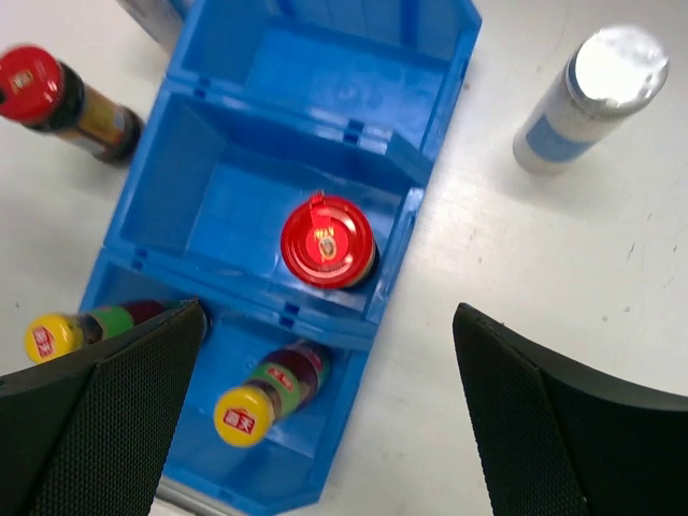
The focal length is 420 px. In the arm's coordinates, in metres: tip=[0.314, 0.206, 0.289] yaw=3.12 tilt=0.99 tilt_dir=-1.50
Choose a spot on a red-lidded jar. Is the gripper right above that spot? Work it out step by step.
Red-lidded jar: at (44, 96)
Going straight down, the gripper lands at: (373, 309)
Error right in the image ≈ -0.265 m
Error up in the image ≈ 0.170 m
Image right, in the arm's axes = (cos(yaw), sin(yaw)) = (cos(3.12), sin(3.12)) = (-1.000, 0.022)
Image up, in the arm's axes = (-sin(yaw), cos(yaw)) = (-0.022, -1.000)
Move = error right × image right + error up × image up = -0.265 × (-1.000, 0.022) + 0.170 × (-0.022, -1.000) = (0.261, -0.176) m
Target = tip + move = (0.314, 0.206) + (0.261, -0.176) = (0.575, 0.030) m
Length of the move = √(0.261² + (-0.176)²) = 0.315 m
Lined up (within 0.02 m)? 0.315 ≥ 0.02, so no
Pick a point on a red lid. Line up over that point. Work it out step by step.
Red lid: at (328, 244)
Going straight down, the gripper lands at: (373, 309)
Error right in the image ≈ -0.026 m
Error up in the image ≈ 0.045 m
Image right, in the arm's axes = (cos(yaw), sin(yaw)) = (cos(3.12), sin(3.12)) = (-1.000, 0.022)
Image up, in the arm's axes = (-sin(yaw), cos(yaw)) = (-0.022, -1.000)
Move = error right × image right + error up × image up = -0.026 × (-1.000, 0.022) + 0.045 × (-0.022, -1.000) = (0.025, -0.046) m
Target = tip + move = (0.314, 0.206) + (0.025, -0.046) = (0.339, 0.160) m
Length of the move = √(0.025² + (-0.046)²) = 0.052 m
Lined up before moving (within 0.02 m)? 0.052 ≥ 0.02, so no
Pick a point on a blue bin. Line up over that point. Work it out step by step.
Blue bin: at (328, 81)
Going straight down, the gripper lands at: (373, 309)
Error right in the image ≈ -0.053 m
Error up in the image ≈ 0.243 m
Image right, in the arm's axes = (cos(yaw), sin(yaw)) = (cos(3.12), sin(3.12)) = (-1.000, 0.022)
Image up, in the arm's axes = (-sin(yaw), cos(yaw)) = (-0.022, -1.000)
Move = error right × image right + error up × image up = -0.053 × (-1.000, 0.022) + 0.243 × (-0.022, -1.000) = (0.048, -0.244) m
Target = tip + move = (0.314, 0.206) + (0.048, -0.244) = (0.362, -0.038) m
Length of the move = √(0.048² + (-0.244)²) = 0.249 m
Lined up before moving (within 0.02 m)? 0.249 ≥ 0.02, so no
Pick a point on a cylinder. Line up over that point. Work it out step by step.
Cylinder: at (617, 70)
Going straight down, the gripper lands at: (373, 309)
Error right in the image ≈ 0.166 m
Error up in the image ≈ 0.158 m
Image right, in the arm's axes = (cos(yaw), sin(yaw)) = (cos(3.12), sin(3.12)) = (-1.000, 0.022)
Image up, in the arm's axes = (-sin(yaw), cos(yaw)) = (-0.022, -1.000)
Move = error right × image right + error up × image up = 0.166 × (-1.000, 0.022) + 0.158 × (-0.022, -1.000) = (-0.169, -0.154) m
Target = tip + move = (0.314, 0.206) + (-0.169, -0.154) = (0.145, 0.052) m
Length of the move = √((-0.169)² + (-0.154)²) = 0.229 m
Lined up before moving (within 0.02 m)? 0.229 ≥ 0.02, so no
